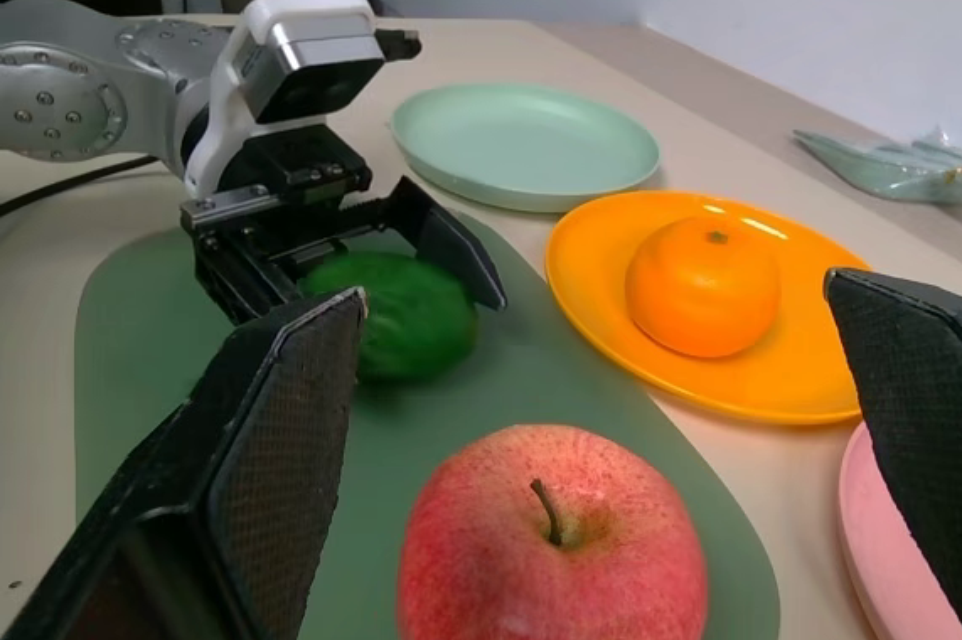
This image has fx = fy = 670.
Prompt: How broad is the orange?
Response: 7.4cm

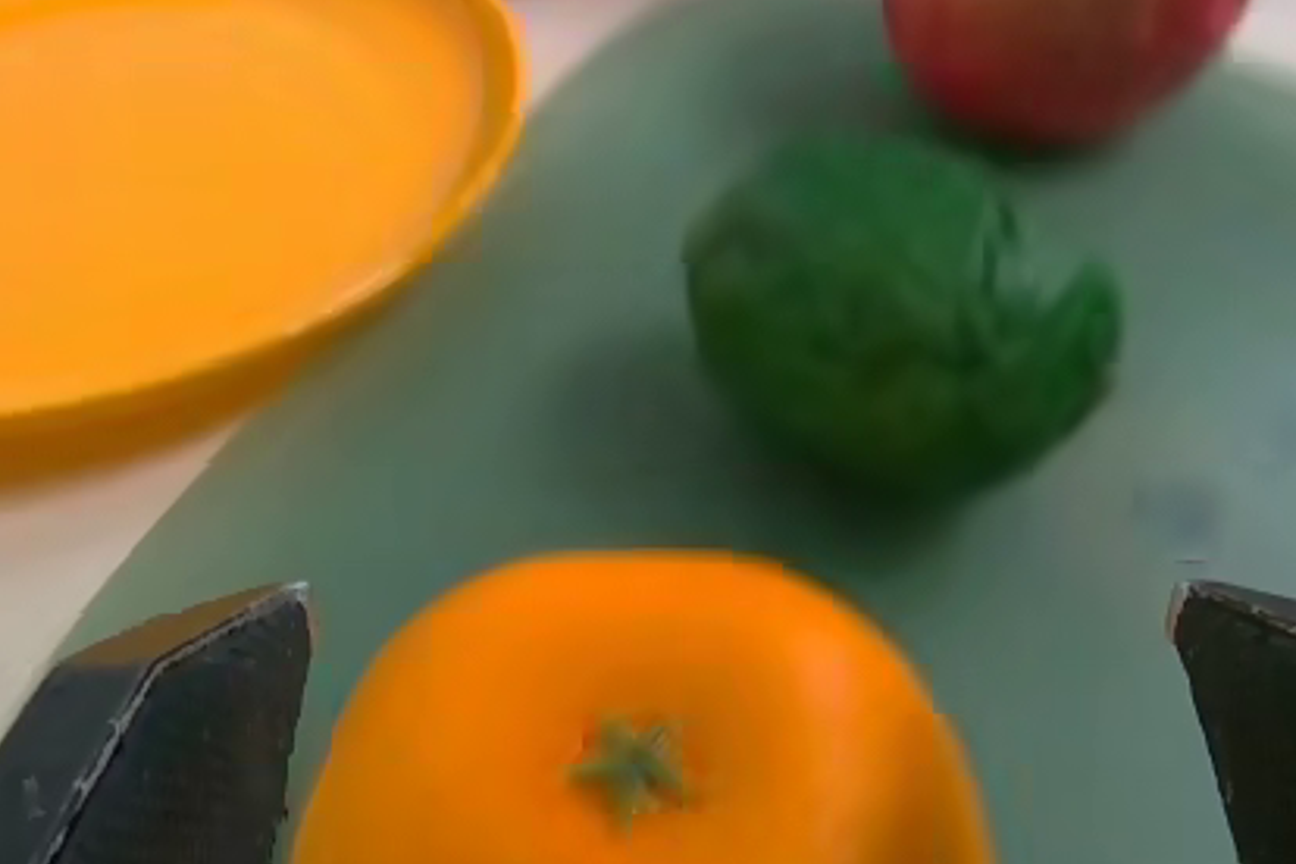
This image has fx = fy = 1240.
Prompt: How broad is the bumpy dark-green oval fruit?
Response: 6.1cm

